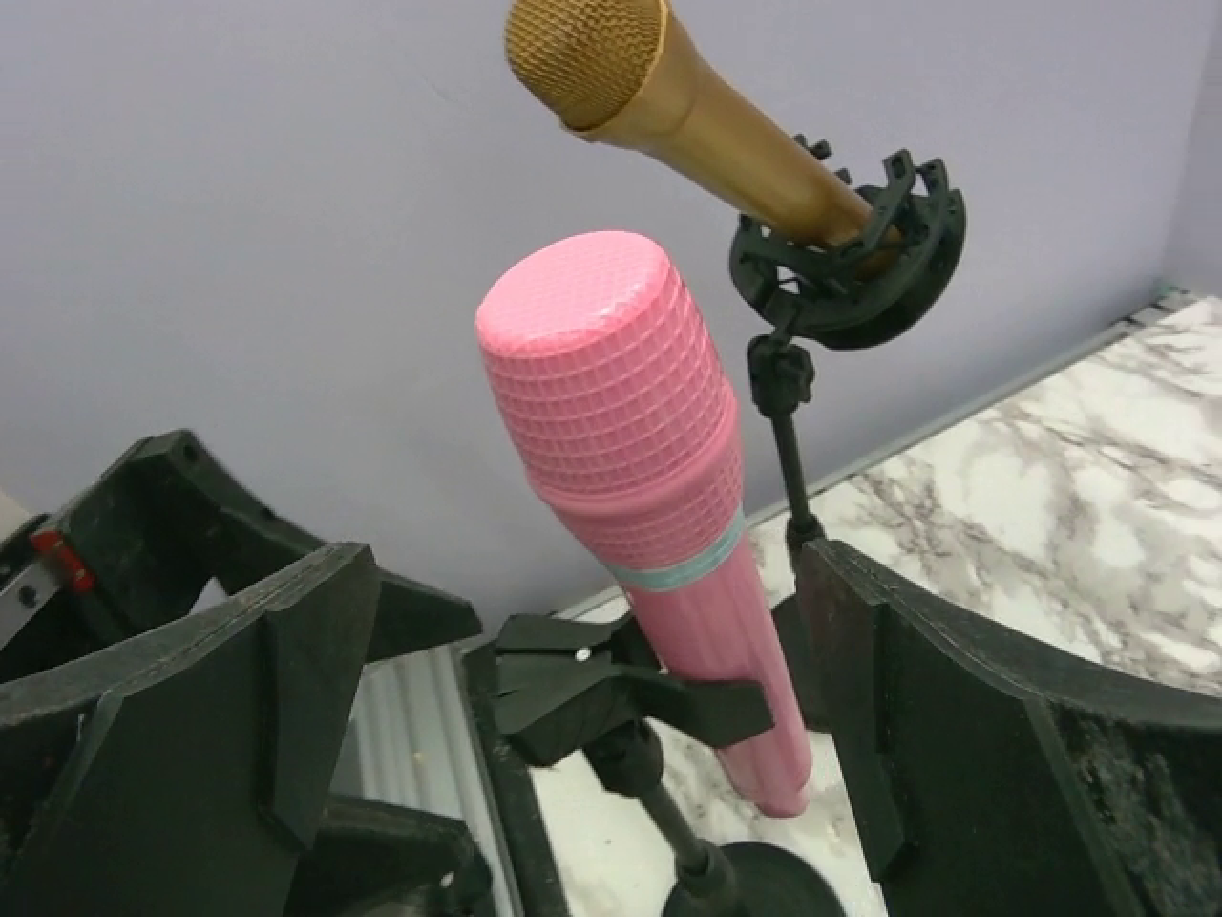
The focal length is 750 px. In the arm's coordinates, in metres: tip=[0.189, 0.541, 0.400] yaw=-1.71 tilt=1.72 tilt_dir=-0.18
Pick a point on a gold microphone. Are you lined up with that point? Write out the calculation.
Gold microphone: pixel (617, 67)
Going straight down, the gripper lands at: (585, 561)
Error right in the picture: about 0.023 m
Error up in the picture: about 0.140 m
Picture right, in the arm's axes = (cos(yaw), sin(yaw)) = (cos(-1.71), sin(-1.71)) = (-0.139, -0.990)
Picture up, in the arm's axes = (-sin(yaw), cos(yaw)) = (0.990, -0.139)
Move = error right * picture right + error up * picture up = 0.023 * (-0.139, -0.990) + 0.140 * (0.990, -0.139) = (0.135, -0.042) m
Goal = tip + move = (0.189, 0.541) + (0.135, -0.042) = (0.324, 0.499) m
Distance to move = sqrt(0.135^2 + (-0.042)^2) = 0.141 m
Lined up (within 0.02 m)? 0.141 >= 0.02, so no
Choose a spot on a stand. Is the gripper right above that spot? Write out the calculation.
Stand: pixel (583, 686)
Going straight down, the gripper lands at: (585, 561)
Error right in the picture: about -0.021 m
Error up in the picture: about 0.015 m, after correcting for the viewing angle (in raw pixels, the point is below the landing spot)
Picture right, in the arm's axes = (cos(yaw), sin(yaw)) = (cos(-1.71), sin(-1.71)) = (-0.139, -0.990)
Picture up, in the arm's axes = (-sin(yaw), cos(yaw)) = (0.990, -0.139)
Move = error right * picture right + error up * picture up = -0.021 * (-0.139, -0.990) + 0.015 * (0.990, -0.139) = (0.018, 0.019) m
Goal = tip + move = (0.189, 0.541) + (0.018, 0.019) = (0.207, 0.560) m
Distance to move = sqrt(0.018^2 + 0.019^2) = 0.026 m
Lined up (within 0.02 m)? 0.026 >= 0.02, so no
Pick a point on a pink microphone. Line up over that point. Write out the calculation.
Pink microphone: pixel (617, 402)
Going straight down, the gripper lands at: (585, 561)
Error right in the picture: about 0.017 m
Error up in the picture: about 0.001 m
Picture right, in the arm's axes = (cos(yaw), sin(yaw)) = (cos(-1.71), sin(-1.71)) = (-0.139, -0.990)
Picture up, in the arm's axes = (-sin(yaw), cos(yaw)) = (0.990, -0.139)
Move = error right * picture right + error up * picture up = 0.017 * (-0.139, -0.990) + 0.001 * (0.990, -0.139) = (-0.001, -0.017) m
Goal = tip + move = (0.189, 0.541) + (-0.001, -0.017) = (0.188, 0.524) m
Distance to move = sqrt((-0.001)^2 + (-0.017)^2) = 0.017 m
Already lined up (within 0.02 m)? 0.017 < 0.02, so yes
